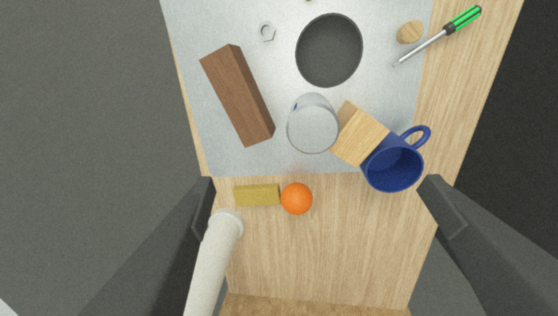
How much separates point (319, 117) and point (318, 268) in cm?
46.0

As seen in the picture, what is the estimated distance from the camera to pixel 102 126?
152.7cm

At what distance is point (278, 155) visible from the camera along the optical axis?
1.374 feet

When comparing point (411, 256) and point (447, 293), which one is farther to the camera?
point (447, 293)

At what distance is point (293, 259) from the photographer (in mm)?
547

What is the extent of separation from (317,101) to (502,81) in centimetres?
65.2

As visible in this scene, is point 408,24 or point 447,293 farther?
point 447,293

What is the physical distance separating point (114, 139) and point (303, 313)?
177.1 centimetres

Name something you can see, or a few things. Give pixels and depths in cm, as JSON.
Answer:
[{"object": "mug", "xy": [395, 161], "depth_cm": 39.0}, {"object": "nut", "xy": [260, 31], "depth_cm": 31.7}, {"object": "block", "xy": [356, 134], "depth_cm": 29.2}, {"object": "can", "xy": [312, 124], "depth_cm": 27.1}, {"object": "cylinder", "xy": [410, 32], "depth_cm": 28.7}, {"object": "bowl", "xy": [329, 50], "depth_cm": 32.4}]

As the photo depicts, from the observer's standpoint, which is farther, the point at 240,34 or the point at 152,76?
the point at 152,76

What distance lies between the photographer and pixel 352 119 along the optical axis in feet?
0.929

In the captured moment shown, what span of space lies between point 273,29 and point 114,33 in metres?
1.475

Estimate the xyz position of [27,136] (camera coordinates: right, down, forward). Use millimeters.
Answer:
(-2061, -175, 1654)

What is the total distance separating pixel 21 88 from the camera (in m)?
1.472

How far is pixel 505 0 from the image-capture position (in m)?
0.278

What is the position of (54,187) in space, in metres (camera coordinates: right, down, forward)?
(-2.080, 0.271, 1.870)

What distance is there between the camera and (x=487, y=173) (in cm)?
60.5

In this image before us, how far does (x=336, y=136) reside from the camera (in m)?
0.275
